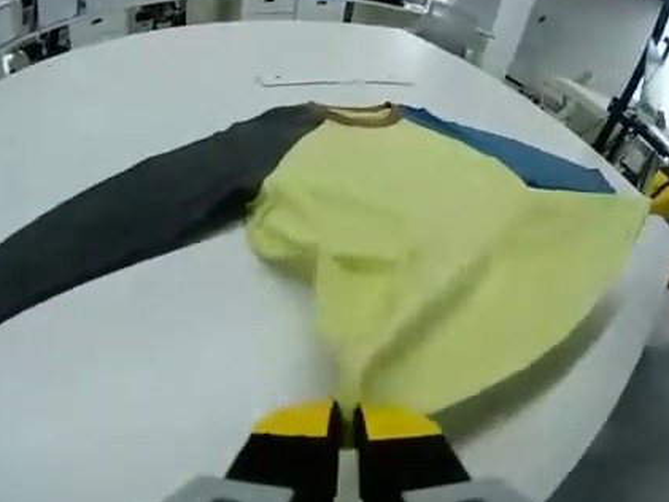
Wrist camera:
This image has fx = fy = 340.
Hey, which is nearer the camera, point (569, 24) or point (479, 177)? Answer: Point (479, 177).
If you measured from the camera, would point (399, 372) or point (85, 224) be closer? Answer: Point (399, 372).
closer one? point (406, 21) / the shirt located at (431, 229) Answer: The shirt located at (431, 229).
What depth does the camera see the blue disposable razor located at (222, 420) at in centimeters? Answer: I don't see the blue disposable razor anywhere in the frame.
